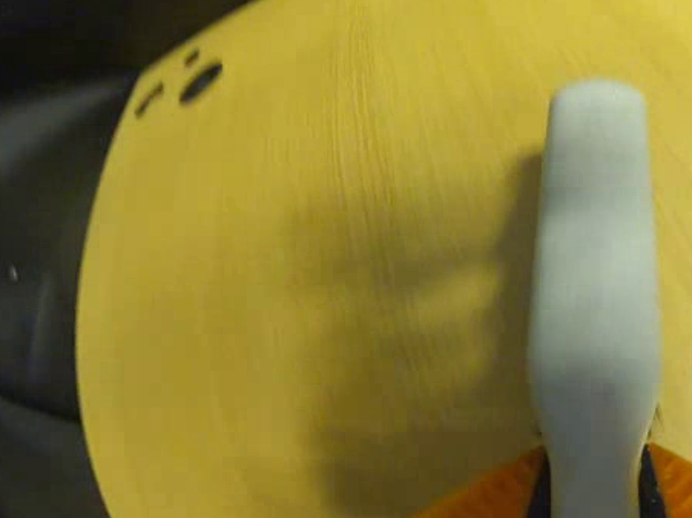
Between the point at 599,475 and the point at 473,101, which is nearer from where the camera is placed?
the point at 599,475

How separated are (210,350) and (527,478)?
0.622ft

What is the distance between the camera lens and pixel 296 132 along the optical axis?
0.928 ft

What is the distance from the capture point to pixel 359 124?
0.844ft

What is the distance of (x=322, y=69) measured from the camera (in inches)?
11.78

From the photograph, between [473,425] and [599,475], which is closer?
[599,475]

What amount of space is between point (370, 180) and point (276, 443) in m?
0.148

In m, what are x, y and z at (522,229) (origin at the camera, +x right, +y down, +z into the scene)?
(0.071, -0.014, 0.189)

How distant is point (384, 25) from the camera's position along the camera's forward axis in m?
0.292

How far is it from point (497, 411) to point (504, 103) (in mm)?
158

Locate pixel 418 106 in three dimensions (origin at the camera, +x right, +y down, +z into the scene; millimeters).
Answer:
(33, -88, 242)

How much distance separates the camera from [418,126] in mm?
236

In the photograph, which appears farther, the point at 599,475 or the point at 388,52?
the point at 388,52

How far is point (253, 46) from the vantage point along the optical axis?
37.0 centimetres

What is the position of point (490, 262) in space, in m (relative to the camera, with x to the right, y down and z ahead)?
(0.058, 0.002, 0.190)

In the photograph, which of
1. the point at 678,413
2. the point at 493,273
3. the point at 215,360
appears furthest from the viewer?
the point at 215,360

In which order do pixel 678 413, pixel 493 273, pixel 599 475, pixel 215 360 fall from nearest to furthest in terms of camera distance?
pixel 599 475 → pixel 678 413 → pixel 493 273 → pixel 215 360

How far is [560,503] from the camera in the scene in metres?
0.097

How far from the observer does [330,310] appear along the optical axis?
22.2 cm

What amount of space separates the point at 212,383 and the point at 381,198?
142 mm

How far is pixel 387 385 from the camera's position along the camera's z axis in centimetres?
19.6

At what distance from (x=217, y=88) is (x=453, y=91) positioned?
0.716 feet

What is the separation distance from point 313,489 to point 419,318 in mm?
103
